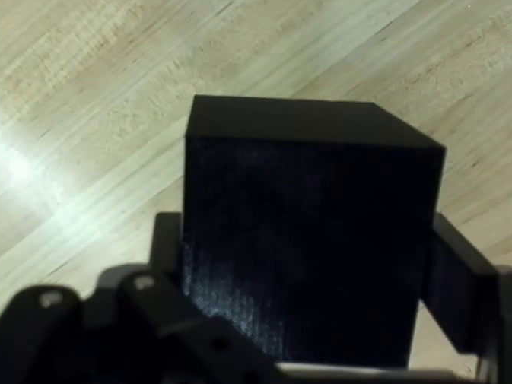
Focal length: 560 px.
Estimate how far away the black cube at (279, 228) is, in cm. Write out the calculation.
Actual size ~ 6.4 cm
Endpoints: (182, 222), (427, 238)
Apparent size = sqrt((427 - 182)**2 + (238 - 222)**2) = 246 px
Distance = focal length * actual size / apparent size = 560 * 6.4 / 246 = 14.6 cm
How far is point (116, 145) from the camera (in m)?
0.31
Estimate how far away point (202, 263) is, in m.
0.15
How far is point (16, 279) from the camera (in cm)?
34.9
